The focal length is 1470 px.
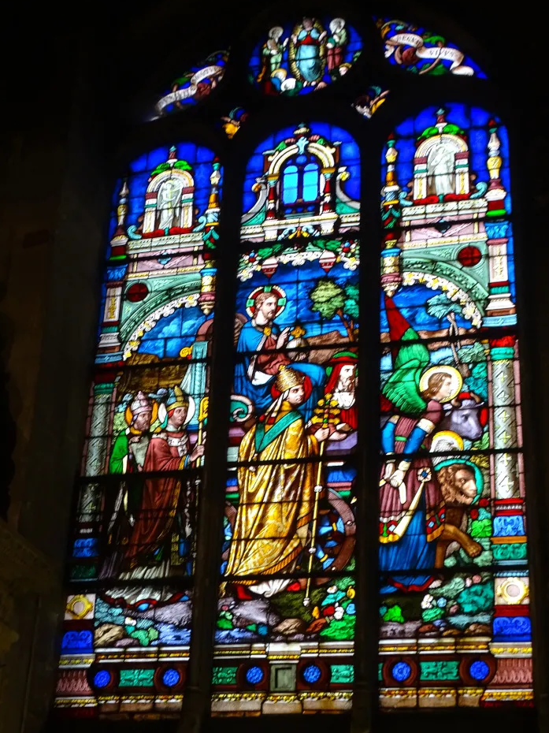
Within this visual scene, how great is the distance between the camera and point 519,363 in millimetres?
8785

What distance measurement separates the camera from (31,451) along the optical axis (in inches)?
348

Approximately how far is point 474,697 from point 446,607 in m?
0.53

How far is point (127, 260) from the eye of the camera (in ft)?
33.1

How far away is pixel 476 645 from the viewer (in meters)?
8.06

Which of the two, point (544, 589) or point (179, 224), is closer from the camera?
point (544, 589)

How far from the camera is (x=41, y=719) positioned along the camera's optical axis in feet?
27.6

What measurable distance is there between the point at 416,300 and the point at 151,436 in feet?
6.17

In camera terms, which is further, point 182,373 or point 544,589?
point 182,373

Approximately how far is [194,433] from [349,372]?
1.04 meters

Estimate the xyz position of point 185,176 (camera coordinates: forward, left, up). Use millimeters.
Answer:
(10316, 626, 1337)

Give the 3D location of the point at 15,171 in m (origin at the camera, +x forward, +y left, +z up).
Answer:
(9.97, 1.76, 1.32)

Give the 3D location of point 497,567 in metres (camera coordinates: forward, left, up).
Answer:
(8.23, -1.25, -1.12)

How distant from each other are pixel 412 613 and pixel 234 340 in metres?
2.22

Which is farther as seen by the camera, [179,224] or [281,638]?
[179,224]

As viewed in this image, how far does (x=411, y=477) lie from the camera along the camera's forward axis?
8.66 meters

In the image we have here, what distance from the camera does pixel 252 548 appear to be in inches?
342

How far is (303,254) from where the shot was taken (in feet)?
31.7

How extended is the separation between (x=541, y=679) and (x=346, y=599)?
1.21 metres

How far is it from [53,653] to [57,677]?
14cm

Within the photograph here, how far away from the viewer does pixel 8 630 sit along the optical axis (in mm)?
8085
